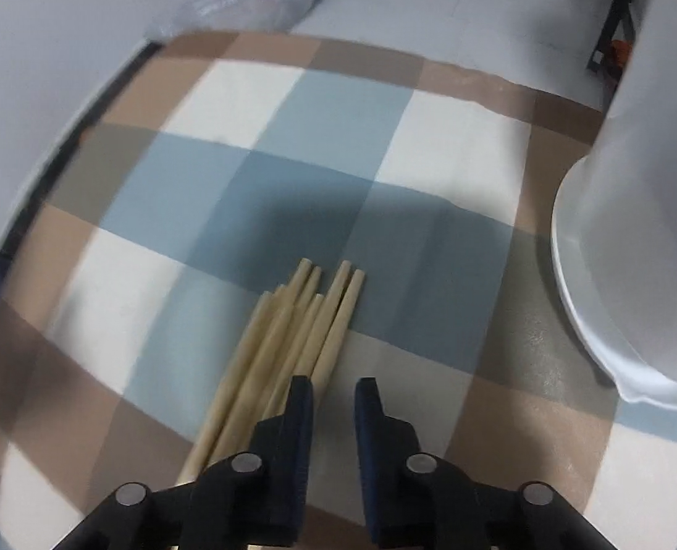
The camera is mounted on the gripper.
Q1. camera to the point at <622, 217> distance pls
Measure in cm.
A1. That's 8.2 centimetres.

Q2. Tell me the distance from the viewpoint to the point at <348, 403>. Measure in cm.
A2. Close to 12.4 centimetres.

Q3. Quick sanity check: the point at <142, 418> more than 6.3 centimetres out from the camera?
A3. Yes

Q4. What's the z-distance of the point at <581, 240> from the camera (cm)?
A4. The point at <581, 240> sits about 10.8 centimetres away.

